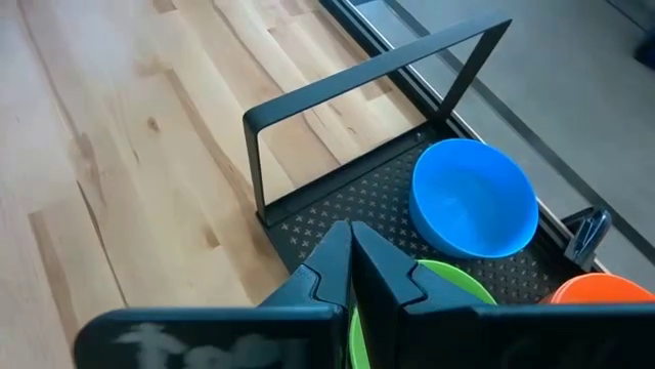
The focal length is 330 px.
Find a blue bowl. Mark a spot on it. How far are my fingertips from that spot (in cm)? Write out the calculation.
Where the fingertips would meet: at (359, 240), depth ≈ 10.9 cm
Blue bowl: at (474, 208), depth ≈ 33.4 cm
Ahead = object depth - fingertip depth = 33.4 - 10.9 = 22.5 cm
Right of the fingertips ≈ 13.8 cm
Down from the fingertips ≈ 0.6 cm
Straight-line distance = sqrt(ahead^2 + right^2 + down^2) = sqrt(22.5^2 + 13.8^2 + 0.6^2) = 26.4 cm
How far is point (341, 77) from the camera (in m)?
0.207
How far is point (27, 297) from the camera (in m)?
0.264
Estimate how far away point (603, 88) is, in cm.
176.7
